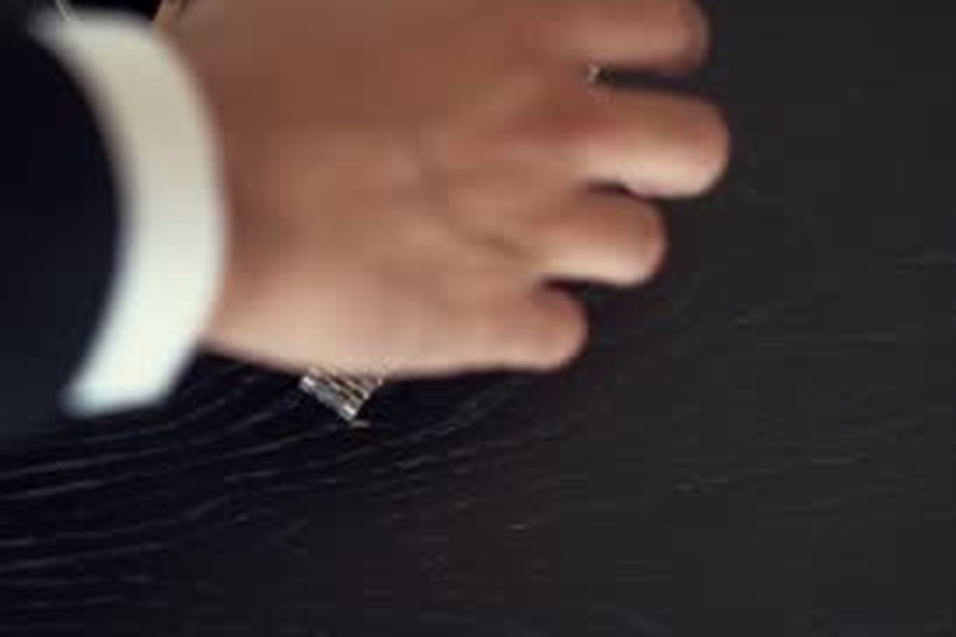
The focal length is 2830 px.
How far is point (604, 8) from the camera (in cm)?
66.5
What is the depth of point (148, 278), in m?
0.588
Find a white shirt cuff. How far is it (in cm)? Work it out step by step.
Pixel: (145, 208)
Edges: (134, 19), (155, 400)
Apparent size = sqrt((155 - 134)^2 + (400 - 19)^2) = 382 px
Real size ≈ 8.0 cm
Distance from the camera = focal length * real size / apparent size = 2830 * 8.0 / 382 = 59.3 cm
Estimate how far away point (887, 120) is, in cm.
77.8
